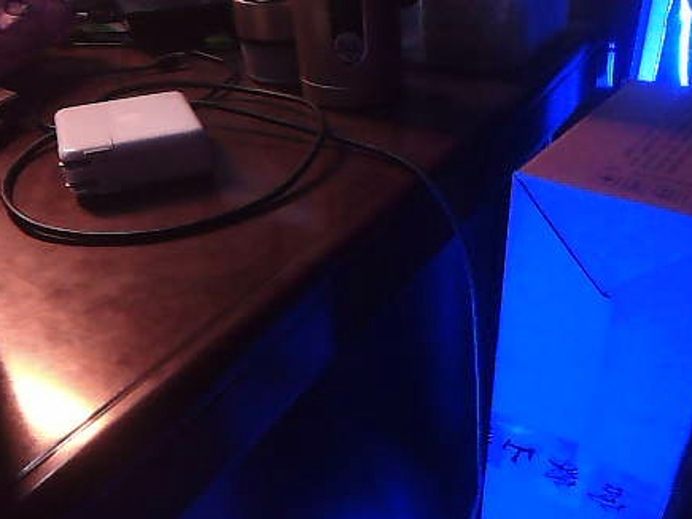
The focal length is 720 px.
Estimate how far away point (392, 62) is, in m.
0.50
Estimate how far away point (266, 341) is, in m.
0.32
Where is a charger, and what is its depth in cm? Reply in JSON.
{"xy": [131, 140], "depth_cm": 39.9}
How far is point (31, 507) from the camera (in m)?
0.24
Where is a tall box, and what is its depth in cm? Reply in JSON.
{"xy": [640, 401], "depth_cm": 37.9}
